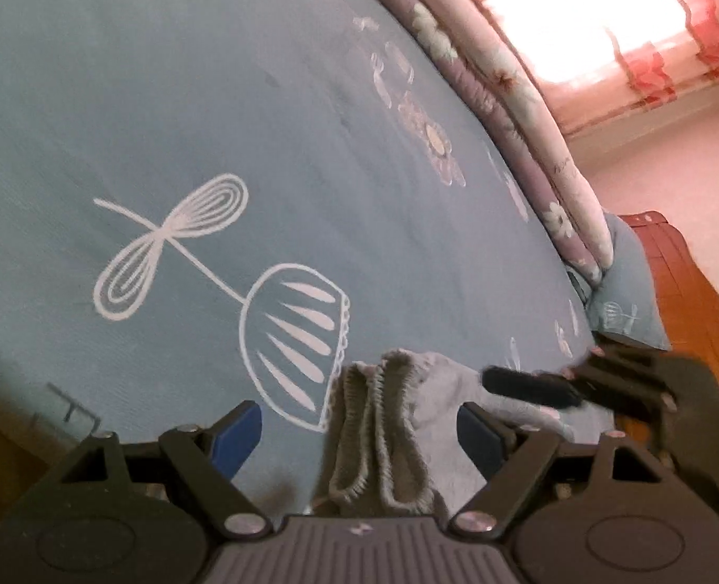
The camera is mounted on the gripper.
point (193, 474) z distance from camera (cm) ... 7.2
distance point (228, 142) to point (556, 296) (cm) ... 87.4
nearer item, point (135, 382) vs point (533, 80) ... point (135, 382)
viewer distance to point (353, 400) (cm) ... 20.8
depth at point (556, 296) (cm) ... 88.2
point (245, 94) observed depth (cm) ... 24.7
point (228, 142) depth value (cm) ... 21.9
